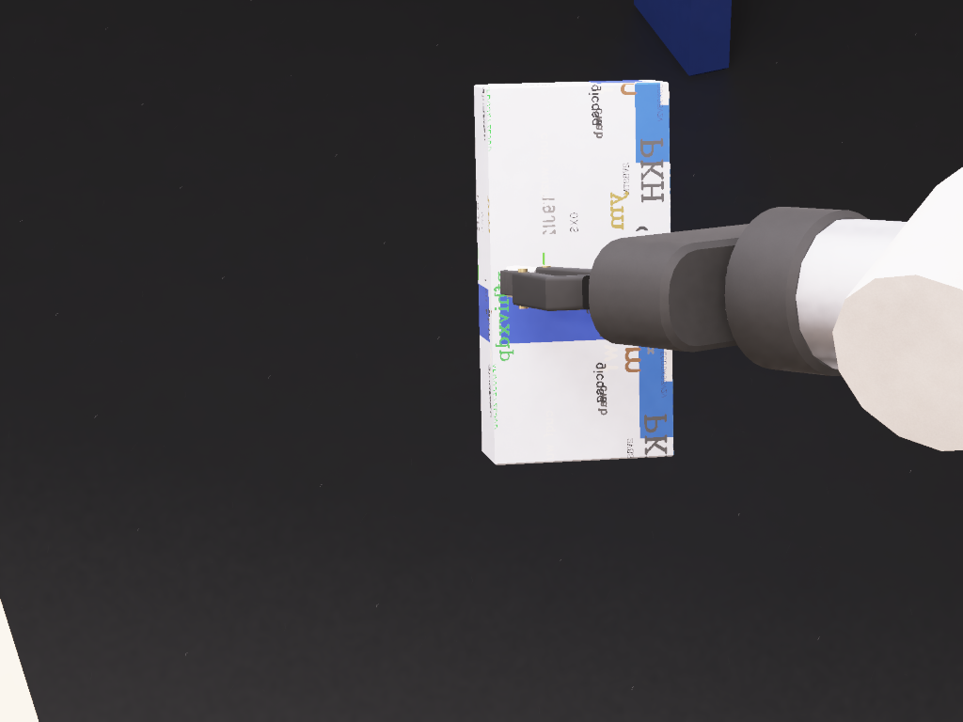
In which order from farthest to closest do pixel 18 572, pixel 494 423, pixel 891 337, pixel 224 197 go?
pixel 224 197 > pixel 18 572 > pixel 494 423 > pixel 891 337

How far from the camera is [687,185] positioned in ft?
10.414

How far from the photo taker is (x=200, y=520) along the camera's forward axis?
2.738 m

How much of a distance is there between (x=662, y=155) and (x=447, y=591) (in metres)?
1.357

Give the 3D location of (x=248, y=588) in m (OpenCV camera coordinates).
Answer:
(-0.222, 0.217, 2.658)

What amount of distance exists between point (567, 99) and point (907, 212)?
1851 mm

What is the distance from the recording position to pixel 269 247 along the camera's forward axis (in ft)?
10.155

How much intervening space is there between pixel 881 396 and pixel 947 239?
7.4 cm

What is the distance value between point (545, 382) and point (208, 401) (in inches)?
61.94

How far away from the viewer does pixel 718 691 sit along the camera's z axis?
2.538 meters

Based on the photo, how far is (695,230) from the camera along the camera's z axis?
1.285m

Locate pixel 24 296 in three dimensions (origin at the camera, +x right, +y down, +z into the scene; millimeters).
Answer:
(-496, -70, 3033)

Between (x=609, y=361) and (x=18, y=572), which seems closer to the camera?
(x=609, y=361)

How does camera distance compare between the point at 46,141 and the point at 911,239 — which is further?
the point at 46,141

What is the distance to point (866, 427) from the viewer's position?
2.830 metres

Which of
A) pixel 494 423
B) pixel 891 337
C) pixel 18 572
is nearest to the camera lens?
pixel 891 337

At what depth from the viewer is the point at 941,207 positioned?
3.850 ft

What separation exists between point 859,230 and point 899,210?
1951 mm

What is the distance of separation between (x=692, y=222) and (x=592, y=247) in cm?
179.3

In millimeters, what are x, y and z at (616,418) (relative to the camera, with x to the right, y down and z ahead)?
(65, 28, 1349)

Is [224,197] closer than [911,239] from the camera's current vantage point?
No

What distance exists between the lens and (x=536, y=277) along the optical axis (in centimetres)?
126.1

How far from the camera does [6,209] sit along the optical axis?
124.56 inches
